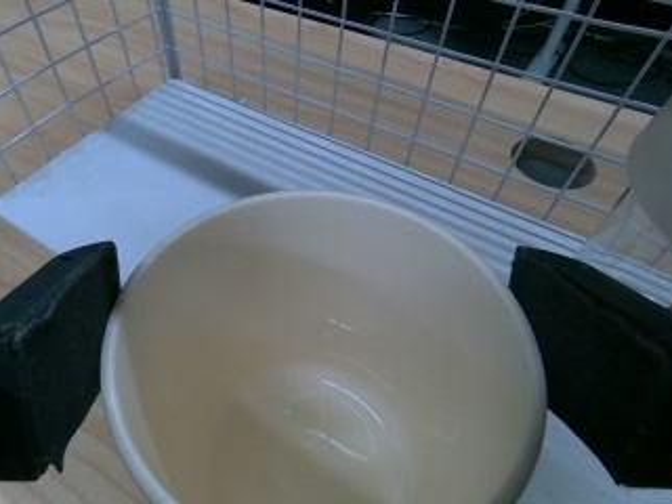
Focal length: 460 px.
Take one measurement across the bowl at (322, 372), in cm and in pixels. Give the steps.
Real size ≈ 7.7 cm
Edges: (103, 348), (536, 348)
Apparent size = 536 - 103 = 433 px
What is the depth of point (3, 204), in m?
0.25
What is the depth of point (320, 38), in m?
0.38
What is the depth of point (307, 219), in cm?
10.9
